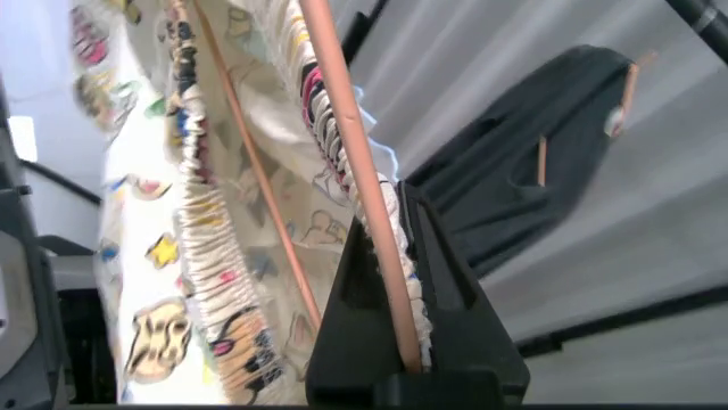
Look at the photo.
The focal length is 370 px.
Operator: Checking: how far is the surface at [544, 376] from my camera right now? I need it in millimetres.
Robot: The depth is 1233 mm.
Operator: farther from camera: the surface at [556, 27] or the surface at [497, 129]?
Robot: The surface at [556, 27] is the farther one.
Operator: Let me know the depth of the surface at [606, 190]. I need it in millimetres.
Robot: Depth: 997 mm.
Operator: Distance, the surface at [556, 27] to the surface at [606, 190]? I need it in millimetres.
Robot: That's roughly 490 mm.
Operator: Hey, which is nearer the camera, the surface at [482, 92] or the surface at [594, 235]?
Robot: The surface at [594, 235] is closer.
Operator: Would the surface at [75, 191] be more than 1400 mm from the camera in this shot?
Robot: No
